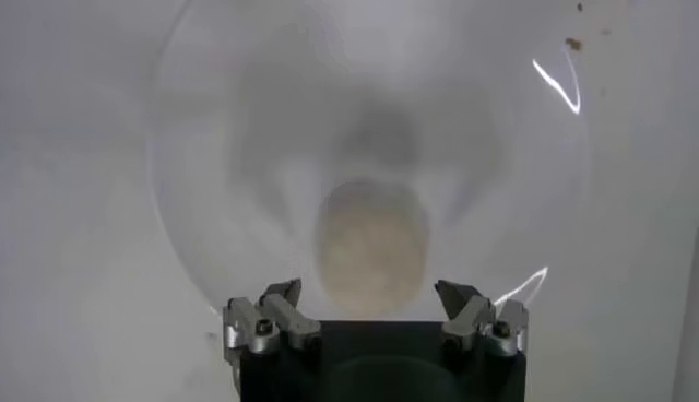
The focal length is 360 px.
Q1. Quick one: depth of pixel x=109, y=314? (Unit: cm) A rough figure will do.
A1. 25 centimeters

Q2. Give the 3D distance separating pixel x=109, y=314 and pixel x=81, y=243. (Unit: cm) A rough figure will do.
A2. 5 centimeters

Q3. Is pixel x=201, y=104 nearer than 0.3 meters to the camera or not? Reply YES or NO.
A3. YES

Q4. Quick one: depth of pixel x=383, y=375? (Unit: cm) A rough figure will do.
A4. 13 centimeters

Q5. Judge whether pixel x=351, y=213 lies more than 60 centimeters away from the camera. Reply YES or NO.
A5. NO

